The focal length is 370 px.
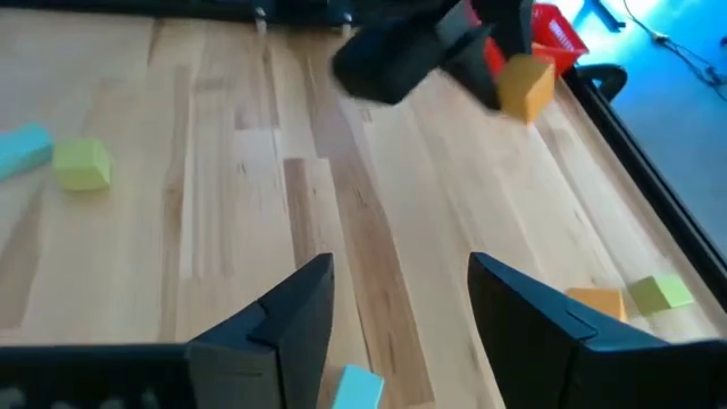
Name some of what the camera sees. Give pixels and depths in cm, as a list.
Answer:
- orange cube [527,88]: 21.7 cm

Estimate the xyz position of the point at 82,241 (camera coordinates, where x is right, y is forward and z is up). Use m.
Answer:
(-0.219, 0.276, -0.027)

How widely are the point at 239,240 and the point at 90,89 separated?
224 mm

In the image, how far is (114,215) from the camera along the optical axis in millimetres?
292

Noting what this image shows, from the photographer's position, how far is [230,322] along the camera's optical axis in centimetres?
6.6

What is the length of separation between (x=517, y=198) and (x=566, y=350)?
1.162 feet

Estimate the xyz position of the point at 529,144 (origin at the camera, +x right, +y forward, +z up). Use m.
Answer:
(0.192, 0.441, 0.074)

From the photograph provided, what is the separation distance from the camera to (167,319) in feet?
0.853

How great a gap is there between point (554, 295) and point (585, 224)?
367 mm

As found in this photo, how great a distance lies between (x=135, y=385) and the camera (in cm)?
3.6

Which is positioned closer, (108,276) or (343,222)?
(108,276)

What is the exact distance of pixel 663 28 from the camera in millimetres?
2852

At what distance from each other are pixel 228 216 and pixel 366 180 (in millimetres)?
132

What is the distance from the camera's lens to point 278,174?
346mm

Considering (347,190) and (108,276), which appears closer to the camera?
(108,276)

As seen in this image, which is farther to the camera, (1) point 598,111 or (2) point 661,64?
(2) point 661,64

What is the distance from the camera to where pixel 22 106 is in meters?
0.328

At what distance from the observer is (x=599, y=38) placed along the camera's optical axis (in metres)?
2.564
